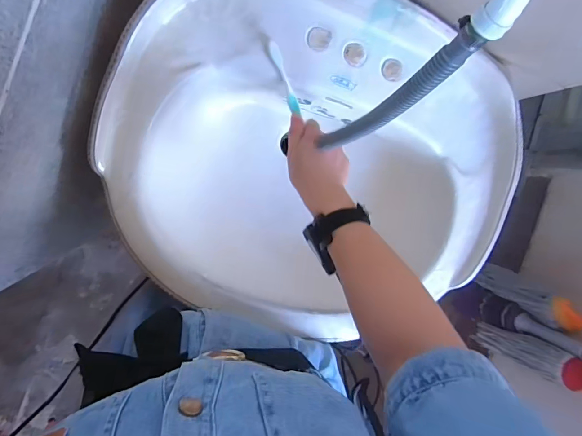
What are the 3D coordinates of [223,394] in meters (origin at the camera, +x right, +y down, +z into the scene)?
(-0.045, 0.111, 0.239)

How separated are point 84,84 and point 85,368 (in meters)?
0.33

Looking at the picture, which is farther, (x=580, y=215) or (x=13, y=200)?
(x=580, y=215)

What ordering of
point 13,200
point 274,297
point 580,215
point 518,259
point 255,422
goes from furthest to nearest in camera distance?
point 518,259
point 580,215
point 274,297
point 13,200
point 255,422

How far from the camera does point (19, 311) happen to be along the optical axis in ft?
3.63

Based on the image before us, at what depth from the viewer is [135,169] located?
0.43 meters

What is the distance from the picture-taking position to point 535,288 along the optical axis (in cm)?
111.4

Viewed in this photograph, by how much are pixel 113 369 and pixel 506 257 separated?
1.40m

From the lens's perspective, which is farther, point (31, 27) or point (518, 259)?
point (518, 259)

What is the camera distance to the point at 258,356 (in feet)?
1.30

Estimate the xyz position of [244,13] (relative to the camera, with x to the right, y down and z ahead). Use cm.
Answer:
(-5.9, -25.5, 41.9)

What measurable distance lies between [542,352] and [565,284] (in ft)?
0.99

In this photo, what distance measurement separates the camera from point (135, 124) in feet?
1.38

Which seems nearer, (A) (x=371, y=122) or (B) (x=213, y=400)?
(B) (x=213, y=400)

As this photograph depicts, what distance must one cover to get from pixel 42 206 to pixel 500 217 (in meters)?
0.60

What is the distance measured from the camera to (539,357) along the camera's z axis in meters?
1.05

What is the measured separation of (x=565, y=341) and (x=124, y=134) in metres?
1.21

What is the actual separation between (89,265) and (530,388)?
1370mm

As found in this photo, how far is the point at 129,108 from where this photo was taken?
0.41 metres

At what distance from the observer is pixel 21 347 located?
1.12 meters

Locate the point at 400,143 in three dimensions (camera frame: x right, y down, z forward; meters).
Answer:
(0.156, -0.111, 0.526)

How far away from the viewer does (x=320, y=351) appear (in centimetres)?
48.8

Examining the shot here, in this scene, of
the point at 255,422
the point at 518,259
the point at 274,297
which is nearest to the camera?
the point at 255,422
